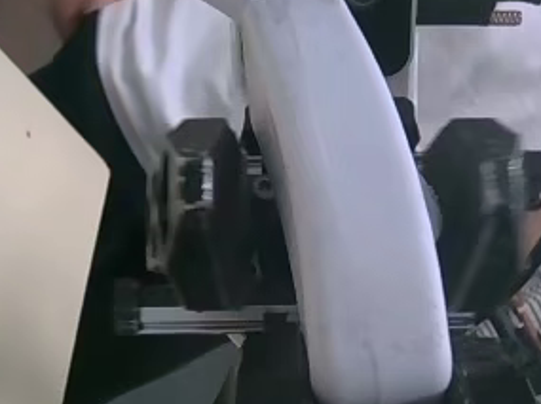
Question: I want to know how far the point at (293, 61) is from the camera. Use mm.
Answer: 89 mm.

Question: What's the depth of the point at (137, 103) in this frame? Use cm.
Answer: 76.6 cm.

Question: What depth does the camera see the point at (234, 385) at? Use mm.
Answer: 73 mm.

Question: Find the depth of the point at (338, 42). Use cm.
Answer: 9.2 cm.

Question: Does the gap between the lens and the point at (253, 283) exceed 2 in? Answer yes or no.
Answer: Yes.

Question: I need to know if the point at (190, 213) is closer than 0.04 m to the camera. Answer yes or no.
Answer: No.

